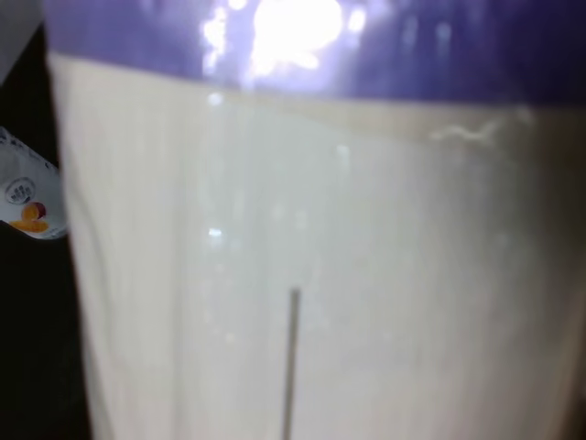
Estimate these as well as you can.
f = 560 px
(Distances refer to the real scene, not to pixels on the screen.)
**Question:** How far is it from the spot at pixel (55,197) over to the spot at pixel (61,182)?
**Answer:** That's roughly 1.0cm.

**Question:** distance from camera to the spot at pixel (55,197)?
**Answer:** It's about 34.6cm away.

**Question:** Camera distance of the spot at pixel (22,225)?
**Answer:** Approximately 34.6cm.

**Question:** Depth ordering question: the spot at pixel (16,62) in front of the spot at pixel (61,182) relative to the camera?
**Answer:** No

**Question:** Estimate the distance from the camera to the spot at pixel (57,174).
**Answer:** 34.6cm or so.

**Question:** Measure the straight-line distance from the spot at pixel (16,62) to the spot at pixel (57,174).
**Answer:** That's roughly 15.8cm.

**Question:** Distance from the spot at pixel (22,225) to the spot at pixel (47,191)?
**Answer:** Somewhere around 2.9cm.

**Question:** Along the viewing direction, how far away is the spot at pixel (47,191)?
**Answer:** Close to 33.8cm.

